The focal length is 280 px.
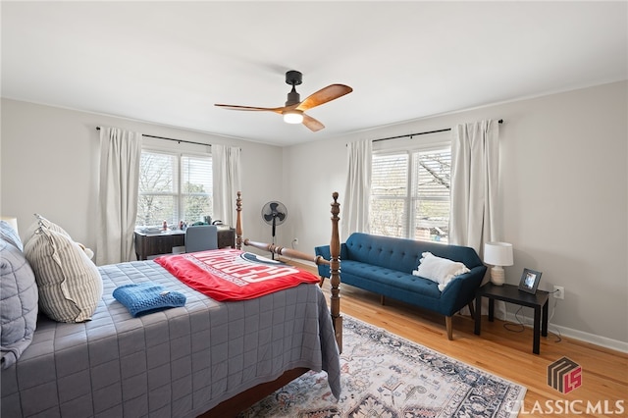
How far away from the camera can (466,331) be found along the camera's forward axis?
280 cm

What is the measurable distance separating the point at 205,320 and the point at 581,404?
2431 millimetres

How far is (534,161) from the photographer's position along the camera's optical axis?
9.41 feet

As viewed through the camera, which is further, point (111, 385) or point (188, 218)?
point (188, 218)

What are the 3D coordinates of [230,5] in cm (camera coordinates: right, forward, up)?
(-47, 156, 114)

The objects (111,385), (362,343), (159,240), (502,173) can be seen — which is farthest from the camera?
(159,240)

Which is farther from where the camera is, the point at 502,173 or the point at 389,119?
the point at 389,119

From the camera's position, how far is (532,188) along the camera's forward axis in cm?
288

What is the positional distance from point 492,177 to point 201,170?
164 inches

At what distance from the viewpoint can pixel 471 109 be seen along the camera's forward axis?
3248 mm

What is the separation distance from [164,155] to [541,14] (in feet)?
14.7

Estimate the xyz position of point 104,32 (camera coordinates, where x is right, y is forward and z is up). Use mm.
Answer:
(-1380, 1831, 1160)

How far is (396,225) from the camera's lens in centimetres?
402

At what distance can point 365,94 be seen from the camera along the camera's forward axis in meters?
2.85

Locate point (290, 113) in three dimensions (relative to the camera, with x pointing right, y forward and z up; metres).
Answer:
(-0.20, 2.38, 0.82)

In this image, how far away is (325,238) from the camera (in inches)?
197

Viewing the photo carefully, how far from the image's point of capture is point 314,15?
1.63m

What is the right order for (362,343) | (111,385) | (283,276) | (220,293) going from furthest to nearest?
(362,343), (283,276), (220,293), (111,385)

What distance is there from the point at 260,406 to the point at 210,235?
8.39 feet

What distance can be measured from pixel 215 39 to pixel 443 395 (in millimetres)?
2865

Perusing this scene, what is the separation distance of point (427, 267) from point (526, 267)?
0.99 meters

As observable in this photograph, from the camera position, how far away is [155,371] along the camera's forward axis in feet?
4.07

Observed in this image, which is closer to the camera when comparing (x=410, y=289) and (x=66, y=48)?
(x=66, y=48)
